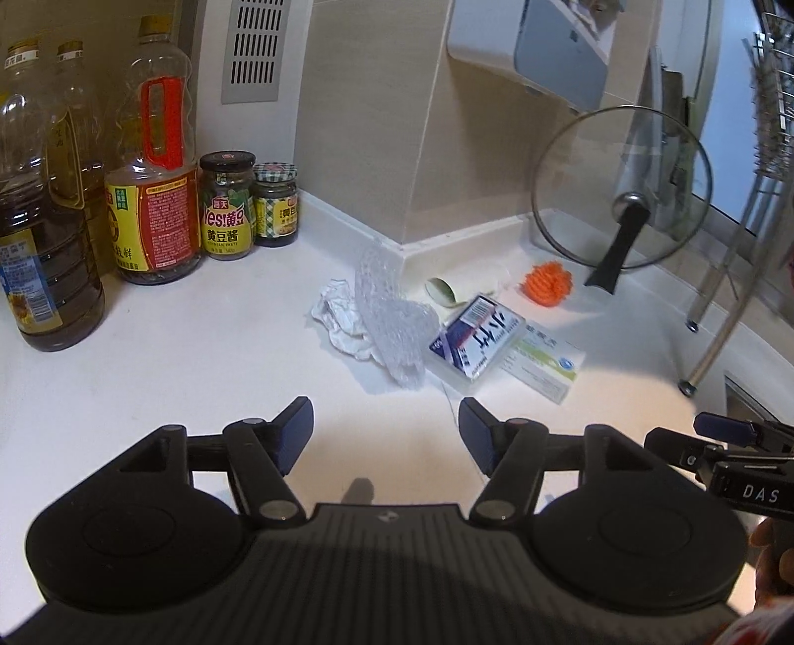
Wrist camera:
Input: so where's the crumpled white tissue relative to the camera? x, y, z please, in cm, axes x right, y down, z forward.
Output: (-4.2, 0.4, 32.2)
